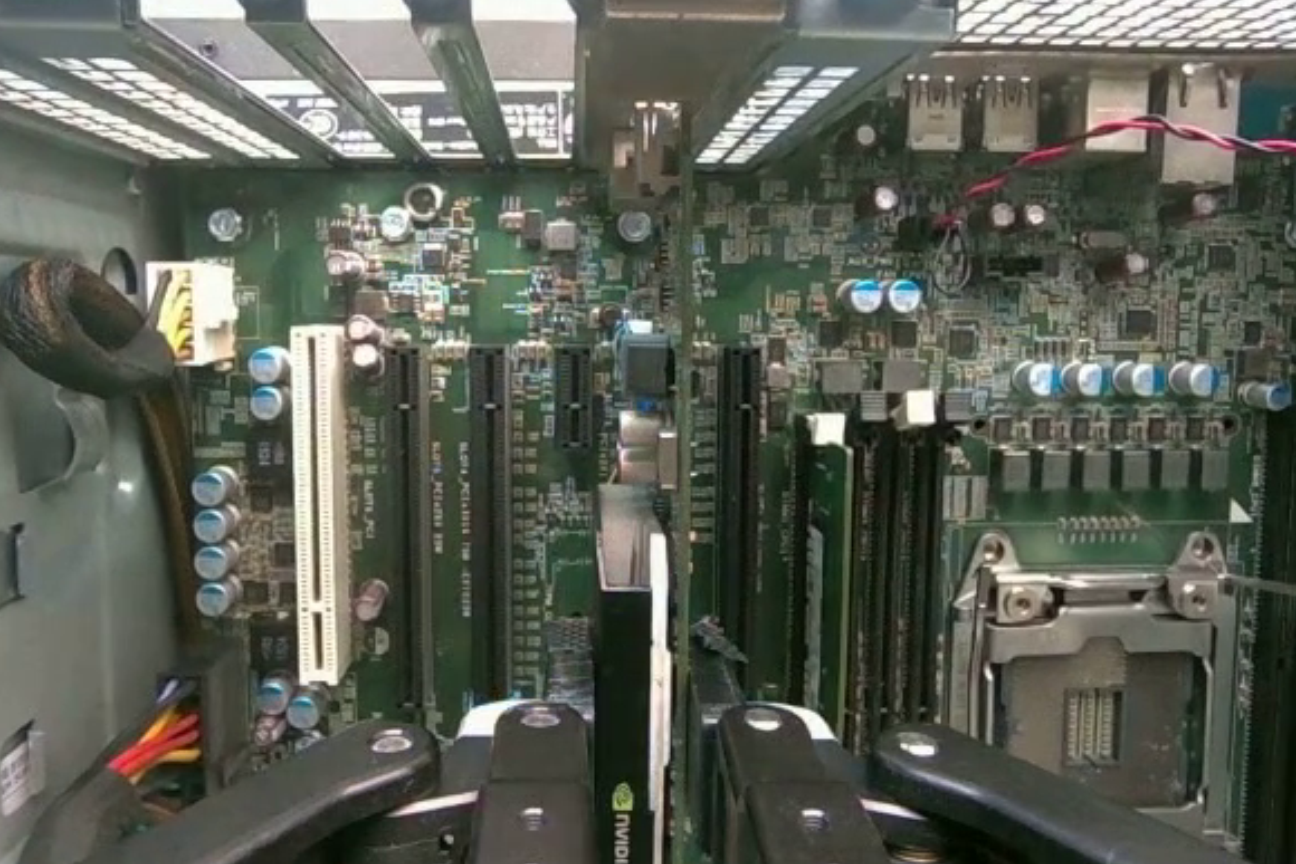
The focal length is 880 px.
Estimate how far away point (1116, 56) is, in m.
0.18
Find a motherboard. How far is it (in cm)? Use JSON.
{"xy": [932, 438], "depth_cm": 21.8}
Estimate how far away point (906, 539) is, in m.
0.22
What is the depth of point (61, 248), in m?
0.18
